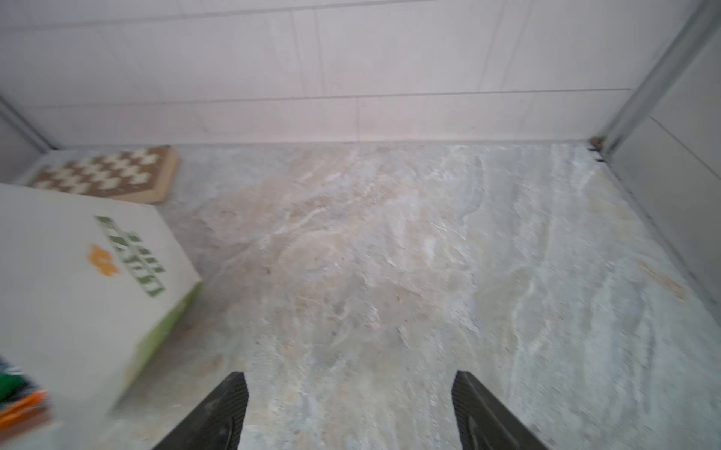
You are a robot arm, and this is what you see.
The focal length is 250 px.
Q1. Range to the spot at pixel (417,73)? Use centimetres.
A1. 42.5 centimetres

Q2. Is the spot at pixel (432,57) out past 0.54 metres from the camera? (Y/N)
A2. N

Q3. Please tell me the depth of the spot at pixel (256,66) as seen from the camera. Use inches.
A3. 17.2 inches

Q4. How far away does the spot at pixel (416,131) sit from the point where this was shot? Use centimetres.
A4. 49.8 centimetres

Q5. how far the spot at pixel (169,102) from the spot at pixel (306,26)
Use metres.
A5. 0.311 metres

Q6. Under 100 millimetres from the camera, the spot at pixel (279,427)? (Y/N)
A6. N

